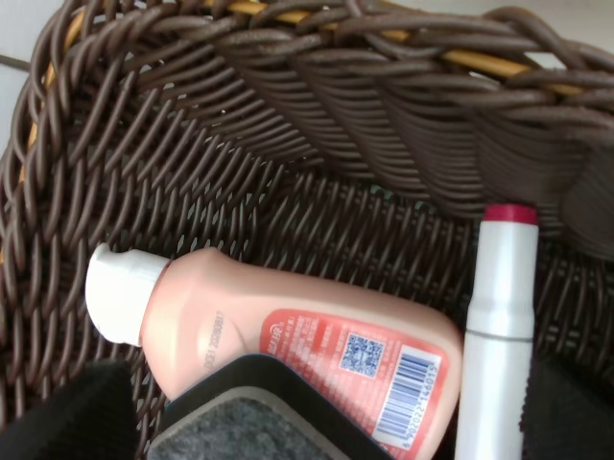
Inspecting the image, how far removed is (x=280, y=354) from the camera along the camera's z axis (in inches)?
6.74

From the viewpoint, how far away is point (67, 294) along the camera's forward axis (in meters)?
0.185

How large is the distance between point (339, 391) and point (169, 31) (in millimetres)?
111

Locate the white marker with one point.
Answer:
(494, 346)

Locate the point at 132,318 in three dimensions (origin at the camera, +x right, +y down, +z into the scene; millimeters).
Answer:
(-52, 27, 175)

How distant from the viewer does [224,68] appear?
0.541 ft

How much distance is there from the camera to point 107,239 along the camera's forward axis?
7.39 inches

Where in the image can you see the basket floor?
(331,235)

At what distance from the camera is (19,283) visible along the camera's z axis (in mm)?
173

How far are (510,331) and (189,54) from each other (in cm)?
11.5

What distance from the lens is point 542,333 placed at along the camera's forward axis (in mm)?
213

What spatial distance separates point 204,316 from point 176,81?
6.8 centimetres

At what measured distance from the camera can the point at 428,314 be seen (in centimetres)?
17.8

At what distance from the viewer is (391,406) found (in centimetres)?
17.4

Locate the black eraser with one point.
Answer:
(241, 425)

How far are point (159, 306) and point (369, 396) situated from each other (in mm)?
68

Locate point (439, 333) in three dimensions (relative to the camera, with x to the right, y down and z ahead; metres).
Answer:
(0.040, 0.031, 0.174)

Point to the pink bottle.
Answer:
(289, 346)

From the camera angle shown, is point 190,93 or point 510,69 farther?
point 190,93
